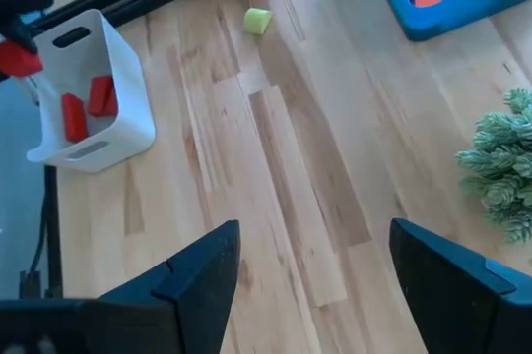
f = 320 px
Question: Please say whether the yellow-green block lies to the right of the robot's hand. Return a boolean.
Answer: false

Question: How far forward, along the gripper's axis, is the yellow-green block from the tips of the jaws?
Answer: Looks like 399mm.

